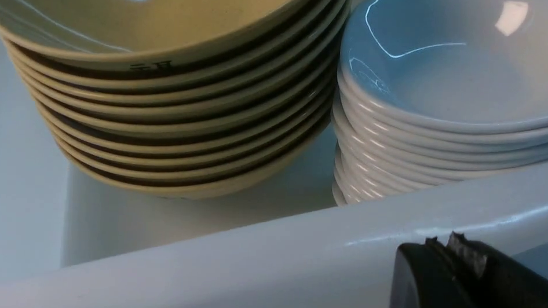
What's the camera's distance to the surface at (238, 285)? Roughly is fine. The depth at the surface at (238, 285) is 8 inches.
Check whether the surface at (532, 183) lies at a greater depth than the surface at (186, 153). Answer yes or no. No
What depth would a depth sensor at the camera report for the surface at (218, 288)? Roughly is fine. The picture puts the surface at (218, 288) at a depth of 8 inches.
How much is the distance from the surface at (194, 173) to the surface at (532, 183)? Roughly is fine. The direct distance between the surface at (194, 173) and the surface at (532, 183) works out to 7 inches.
